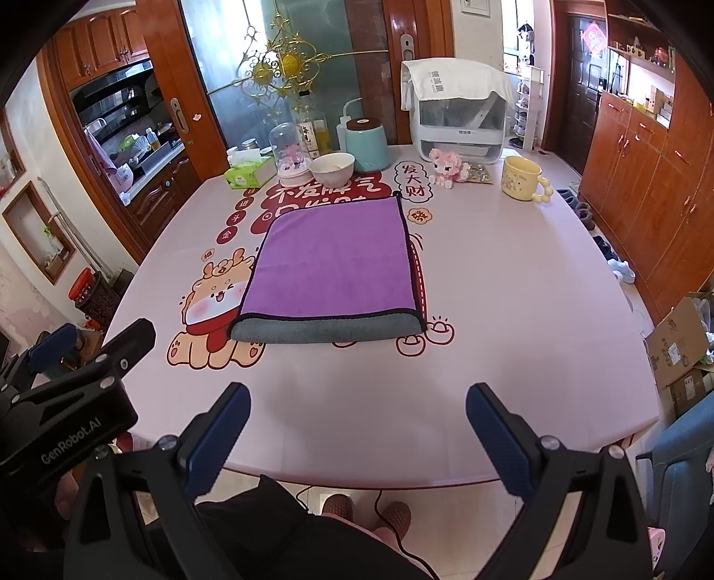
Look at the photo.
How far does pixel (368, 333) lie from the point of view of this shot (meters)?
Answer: roughly 0.377 m
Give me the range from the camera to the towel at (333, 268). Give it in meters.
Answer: roughly 0.465 m
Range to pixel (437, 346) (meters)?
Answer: roughly 0.359 m
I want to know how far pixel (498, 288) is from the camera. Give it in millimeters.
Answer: roughly 399 mm
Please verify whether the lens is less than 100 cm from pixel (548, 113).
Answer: no
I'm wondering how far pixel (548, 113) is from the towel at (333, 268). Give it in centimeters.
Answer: roughly 333.3 cm
